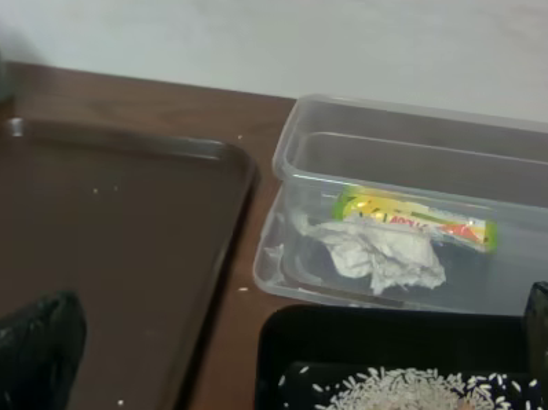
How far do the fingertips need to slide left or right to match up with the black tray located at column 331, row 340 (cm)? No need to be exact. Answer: 2 cm right
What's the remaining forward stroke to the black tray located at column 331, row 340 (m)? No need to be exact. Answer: 0.14 m
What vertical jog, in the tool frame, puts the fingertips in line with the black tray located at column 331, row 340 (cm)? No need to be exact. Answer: 15 cm down
